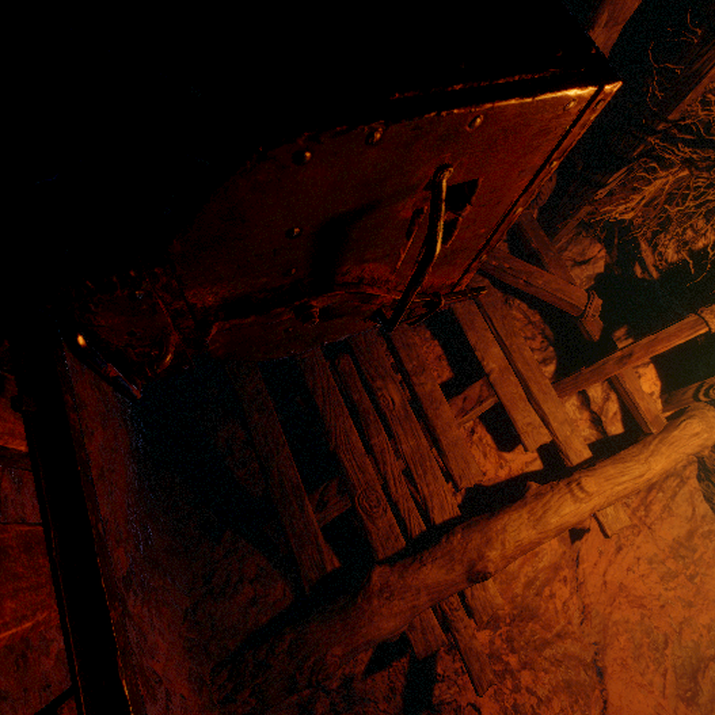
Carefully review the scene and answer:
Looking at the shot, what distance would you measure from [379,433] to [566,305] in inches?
80.3

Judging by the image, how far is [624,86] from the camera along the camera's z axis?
3.44 meters

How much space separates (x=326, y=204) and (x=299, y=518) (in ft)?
8.86

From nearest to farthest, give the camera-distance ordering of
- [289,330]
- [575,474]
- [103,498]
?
[289,330], [103,498], [575,474]

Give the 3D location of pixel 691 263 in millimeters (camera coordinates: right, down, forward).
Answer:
(2581, -726, 3295)

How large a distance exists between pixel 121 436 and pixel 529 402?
10.7ft

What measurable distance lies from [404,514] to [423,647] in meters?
0.85

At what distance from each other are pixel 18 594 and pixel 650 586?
15.5 ft

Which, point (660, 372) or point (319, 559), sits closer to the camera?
point (319, 559)

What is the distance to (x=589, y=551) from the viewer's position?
12.6 ft

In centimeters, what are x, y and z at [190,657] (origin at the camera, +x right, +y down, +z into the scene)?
(-95, 170, 251)

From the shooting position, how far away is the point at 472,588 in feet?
10.3

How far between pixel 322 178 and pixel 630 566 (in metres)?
4.61

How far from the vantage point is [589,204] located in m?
2.92

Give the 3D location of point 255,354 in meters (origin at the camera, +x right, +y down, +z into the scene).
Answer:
(-0.34, -0.01, 1.45)

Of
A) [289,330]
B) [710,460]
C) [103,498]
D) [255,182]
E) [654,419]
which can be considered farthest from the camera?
[710,460]

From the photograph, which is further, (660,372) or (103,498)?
(660,372)

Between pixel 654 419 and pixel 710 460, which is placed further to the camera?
pixel 710 460

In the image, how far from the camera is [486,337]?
3.89 m

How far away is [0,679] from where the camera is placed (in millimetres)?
1264

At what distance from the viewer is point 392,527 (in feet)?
10.5

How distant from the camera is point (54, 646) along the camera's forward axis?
1.56 m

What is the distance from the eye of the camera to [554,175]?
4012 mm
